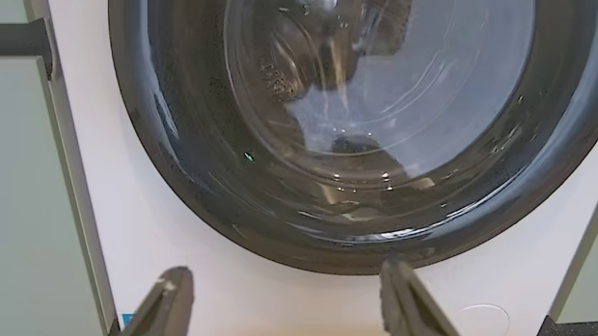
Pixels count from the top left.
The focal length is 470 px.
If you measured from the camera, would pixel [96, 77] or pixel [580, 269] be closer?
pixel [96, 77]
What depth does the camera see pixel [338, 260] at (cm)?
54.0 cm
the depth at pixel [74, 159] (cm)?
50.3 cm
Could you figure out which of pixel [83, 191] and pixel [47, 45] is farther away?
pixel [83, 191]
